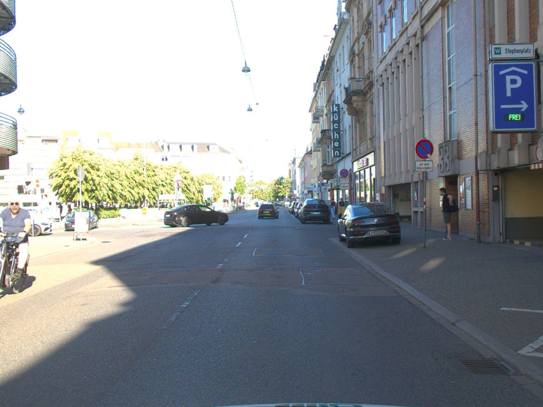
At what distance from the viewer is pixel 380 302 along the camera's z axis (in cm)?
876

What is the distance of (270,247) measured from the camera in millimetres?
18726

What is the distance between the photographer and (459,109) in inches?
754

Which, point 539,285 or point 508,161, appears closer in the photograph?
point 539,285

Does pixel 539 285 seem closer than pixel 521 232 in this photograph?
Yes

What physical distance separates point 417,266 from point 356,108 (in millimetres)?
26935

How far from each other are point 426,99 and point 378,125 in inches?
424

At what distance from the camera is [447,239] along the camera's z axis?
18246 mm

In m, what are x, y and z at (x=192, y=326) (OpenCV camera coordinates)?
(-0.99, 1.48, 6.94)

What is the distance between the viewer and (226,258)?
49.3ft

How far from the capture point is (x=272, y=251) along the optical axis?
17353 millimetres

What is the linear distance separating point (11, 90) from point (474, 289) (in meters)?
23.4

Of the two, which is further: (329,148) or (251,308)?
(329,148)

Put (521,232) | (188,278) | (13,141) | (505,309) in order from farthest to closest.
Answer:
(13,141) > (521,232) > (188,278) > (505,309)

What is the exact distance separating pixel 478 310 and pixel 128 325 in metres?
4.82

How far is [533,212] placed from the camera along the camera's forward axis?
1684 centimetres

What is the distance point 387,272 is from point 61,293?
22.4 ft

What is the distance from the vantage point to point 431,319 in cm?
743

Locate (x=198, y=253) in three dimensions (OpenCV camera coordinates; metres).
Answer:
(-2.27, 1.48, 17.08)

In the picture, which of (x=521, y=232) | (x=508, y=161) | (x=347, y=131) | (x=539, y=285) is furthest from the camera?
(x=347, y=131)

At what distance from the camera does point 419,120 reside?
24.7 metres

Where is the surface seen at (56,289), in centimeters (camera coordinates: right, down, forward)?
(-429, 163, 1108)

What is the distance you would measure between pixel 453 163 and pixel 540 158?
6.41 metres
